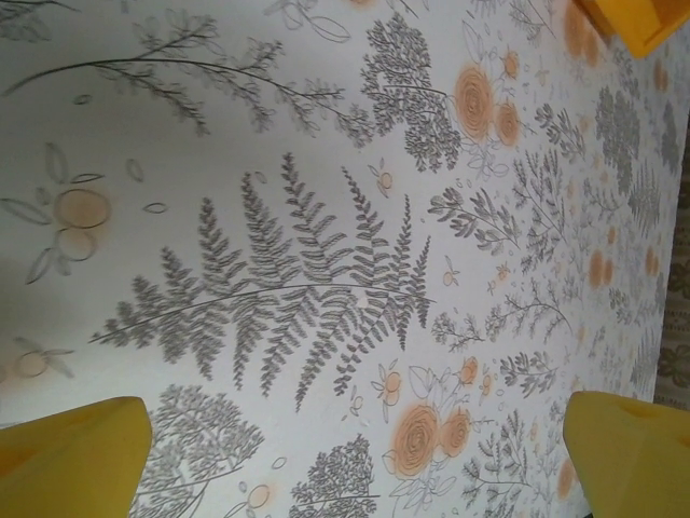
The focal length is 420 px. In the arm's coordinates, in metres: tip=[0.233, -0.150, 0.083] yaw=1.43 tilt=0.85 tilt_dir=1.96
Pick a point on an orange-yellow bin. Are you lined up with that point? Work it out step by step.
Orange-yellow bin: at (635, 22)
Going straight down, the gripper lands at: (212, 352)
Offset right in the picture ≈ 0.330 m
Offset up in the picture ≈ 0.200 m
Picture right, in the arm's axes = (cos(yaw), sin(yaw)) = (cos(1.43), sin(1.43)) = (0.140, 0.990)
Picture up, in the arm's axes = (-sin(yaw), cos(yaw)) = (-0.990, 0.140)
Move = offset right × picture right + offset up × picture up = 0.330 × (0.140, 0.990) + 0.200 × (-0.990, 0.140) = (-0.152, 0.355) m
Target = tip + move = (0.233, -0.150) + (-0.152, 0.355) = (0.081, 0.205) m
Distance to move = √((-0.152)² + 0.355²) = 0.386 m
Lined up (within 0.02 m)? 0.386 ≥ 0.02, so no
